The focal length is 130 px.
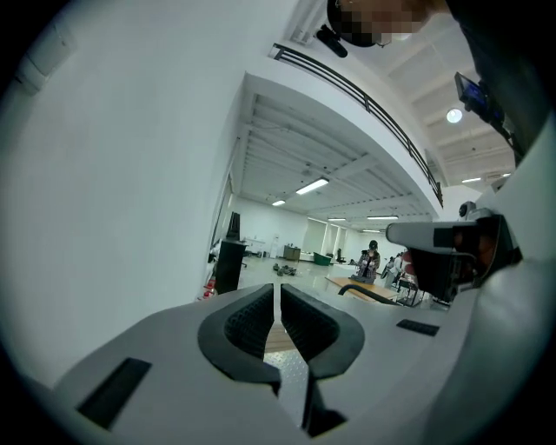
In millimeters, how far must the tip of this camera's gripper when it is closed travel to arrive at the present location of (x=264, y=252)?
6161

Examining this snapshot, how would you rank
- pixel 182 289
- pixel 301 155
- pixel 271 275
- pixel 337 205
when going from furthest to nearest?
pixel 337 205
pixel 271 275
pixel 301 155
pixel 182 289

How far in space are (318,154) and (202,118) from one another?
6.905 feet

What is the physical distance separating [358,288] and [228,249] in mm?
1922

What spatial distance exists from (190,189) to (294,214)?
5.83 meters

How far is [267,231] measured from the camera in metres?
6.10

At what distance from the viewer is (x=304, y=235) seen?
6390mm

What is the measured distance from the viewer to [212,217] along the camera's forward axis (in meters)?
1.73

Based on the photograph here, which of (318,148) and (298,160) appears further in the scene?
(298,160)

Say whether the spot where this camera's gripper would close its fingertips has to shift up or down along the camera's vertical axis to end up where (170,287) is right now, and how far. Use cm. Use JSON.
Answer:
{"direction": "down", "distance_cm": 36.4}

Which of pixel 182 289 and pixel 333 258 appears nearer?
pixel 182 289

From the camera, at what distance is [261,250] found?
19.789 ft

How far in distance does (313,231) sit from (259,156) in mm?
4760

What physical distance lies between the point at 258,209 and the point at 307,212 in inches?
92.66

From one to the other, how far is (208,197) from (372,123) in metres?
2.15

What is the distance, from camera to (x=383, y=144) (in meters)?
1.26

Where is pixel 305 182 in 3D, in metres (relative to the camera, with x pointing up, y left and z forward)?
(1.082, -0.774, 3.475)

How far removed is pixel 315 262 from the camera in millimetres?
6448

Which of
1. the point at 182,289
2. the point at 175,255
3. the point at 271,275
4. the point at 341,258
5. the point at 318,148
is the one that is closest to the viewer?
the point at 175,255

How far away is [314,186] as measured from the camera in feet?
9.31

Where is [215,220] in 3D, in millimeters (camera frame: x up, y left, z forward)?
(18, 890, 1787)

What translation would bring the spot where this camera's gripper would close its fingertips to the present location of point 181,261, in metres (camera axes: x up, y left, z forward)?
(-0.233, 0.699, 0.698)

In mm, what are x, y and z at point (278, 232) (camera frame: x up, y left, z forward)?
(-520, -65, 6210)

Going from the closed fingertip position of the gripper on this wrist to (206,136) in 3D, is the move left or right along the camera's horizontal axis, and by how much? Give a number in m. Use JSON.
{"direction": "left", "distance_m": 0.465}

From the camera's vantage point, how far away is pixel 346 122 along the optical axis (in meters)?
1.11

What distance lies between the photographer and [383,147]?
4.140 ft

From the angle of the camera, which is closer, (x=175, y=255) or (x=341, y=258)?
(x=175, y=255)
